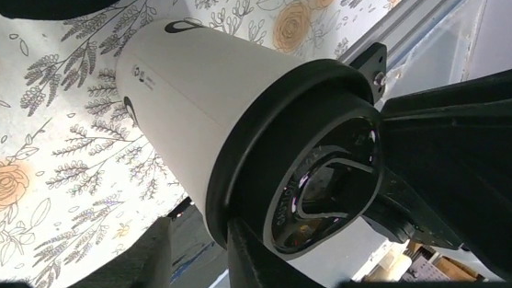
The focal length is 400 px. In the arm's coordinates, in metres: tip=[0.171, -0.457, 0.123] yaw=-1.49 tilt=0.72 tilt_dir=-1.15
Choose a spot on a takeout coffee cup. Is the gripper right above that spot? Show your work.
Takeout coffee cup: at (192, 102)
Going straight down, the gripper lands at: (201, 220)
Gap right in the picture ≈ 0.019 m (as if seen from straight overhead; perspective puts the point's pixel left of the landing spot)
Gap up in the picture ≈ 0.032 m
Picture right, in the arm's axes = (cos(yaw), sin(yaw)) = (cos(-1.49), sin(-1.49)) = (0.081, -0.997)
Picture up, in the arm's axes = (-sin(yaw), cos(yaw)) = (0.997, 0.081)
Move = gap right × picture right + gap up × picture up = 0.019 × (0.081, -0.997) + 0.032 × (0.997, 0.081) = (0.033, -0.016) m
Goal = tip + move = (0.171, -0.457) + (0.033, -0.016) = (0.204, -0.473) m
Distance to move = √(0.033² + (-0.016)²) = 0.037 m
Lined up (within 0.02 m)? 0.037 ≥ 0.02, so no
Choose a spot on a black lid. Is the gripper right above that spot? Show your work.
Black lid: at (302, 157)
Going straight down, the gripper lands at: (201, 220)
Gap right in the picture ≈ 0.026 m
Gap up in the picture ≈ 0.030 m
Picture right, in the arm's axes = (cos(yaw), sin(yaw)) = (cos(-1.49), sin(-1.49)) = (0.081, -0.997)
Picture up, in the arm's axes = (-sin(yaw), cos(yaw)) = (0.997, 0.081)
Move = gap right × picture right + gap up × picture up = 0.026 × (0.081, -0.997) + 0.030 × (0.997, 0.081) = (0.032, -0.023) m
Goal = tip + move = (0.171, -0.457) + (0.032, -0.023) = (0.203, -0.480) m
Distance to move = √(0.032² + (-0.023)²) = 0.039 m
Lined up (within 0.02 m)? 0.039 ≥ 0.02, so no
